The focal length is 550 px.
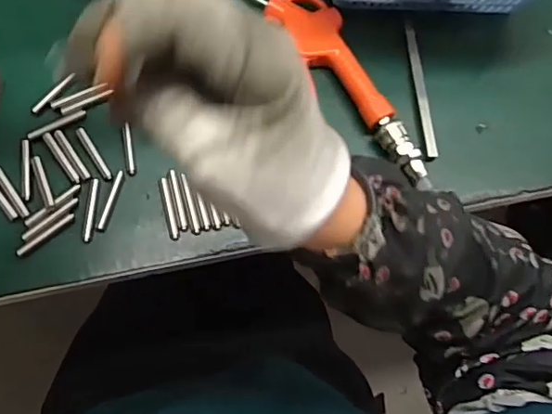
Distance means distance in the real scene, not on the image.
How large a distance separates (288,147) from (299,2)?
0.326 meters

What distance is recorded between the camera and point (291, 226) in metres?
0.207

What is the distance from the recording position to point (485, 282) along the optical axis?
27.2 cm

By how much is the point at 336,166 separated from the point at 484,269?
0.353 ft

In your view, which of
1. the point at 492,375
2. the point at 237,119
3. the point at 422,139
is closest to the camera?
the point at 237,119

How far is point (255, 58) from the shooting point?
0.169 metres

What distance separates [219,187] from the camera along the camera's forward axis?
184 millimetres

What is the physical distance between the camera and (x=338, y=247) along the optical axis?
0.231 m

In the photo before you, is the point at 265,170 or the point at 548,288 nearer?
the point at 265,170

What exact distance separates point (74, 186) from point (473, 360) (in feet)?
0.988

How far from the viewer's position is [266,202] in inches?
7.68

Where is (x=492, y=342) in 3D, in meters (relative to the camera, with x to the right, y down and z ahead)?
(0.110, 0.069, 0.288)

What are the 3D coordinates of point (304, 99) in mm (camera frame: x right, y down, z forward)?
(10, -36, 184)

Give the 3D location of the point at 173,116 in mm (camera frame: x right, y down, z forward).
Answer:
(-34, -30, 180)

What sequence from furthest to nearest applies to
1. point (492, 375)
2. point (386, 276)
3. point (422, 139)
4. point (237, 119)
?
1. point (422, 139)
2. point (492, 375)
3. point (386, 276)
4. point (237, 119)

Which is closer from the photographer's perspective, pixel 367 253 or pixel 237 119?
pixel 237 119

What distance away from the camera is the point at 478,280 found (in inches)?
10.75

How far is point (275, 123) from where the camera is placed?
0.588ft

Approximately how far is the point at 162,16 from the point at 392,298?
6.05 inches

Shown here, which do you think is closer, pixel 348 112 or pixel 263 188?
pixel 263 188

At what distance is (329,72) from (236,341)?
288mm

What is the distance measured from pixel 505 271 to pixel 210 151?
171mm

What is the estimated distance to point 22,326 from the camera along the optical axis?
72.2 centimetres
